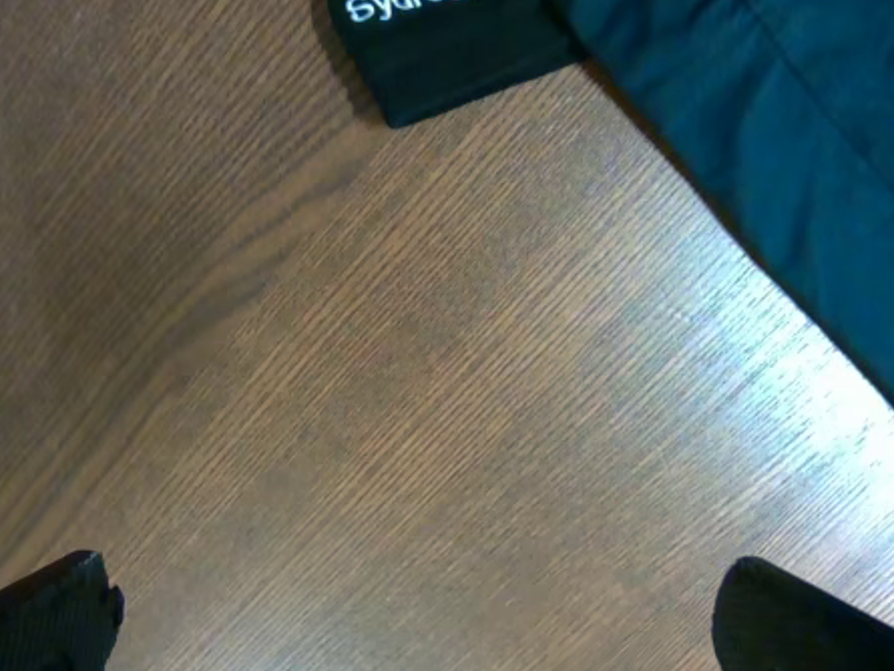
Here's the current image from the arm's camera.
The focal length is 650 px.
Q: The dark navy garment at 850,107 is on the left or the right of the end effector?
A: right
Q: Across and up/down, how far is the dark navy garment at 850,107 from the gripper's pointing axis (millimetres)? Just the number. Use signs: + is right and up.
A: 143, 55
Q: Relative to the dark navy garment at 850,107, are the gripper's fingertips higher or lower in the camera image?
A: lower
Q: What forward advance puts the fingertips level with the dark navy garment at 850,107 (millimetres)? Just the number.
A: 155
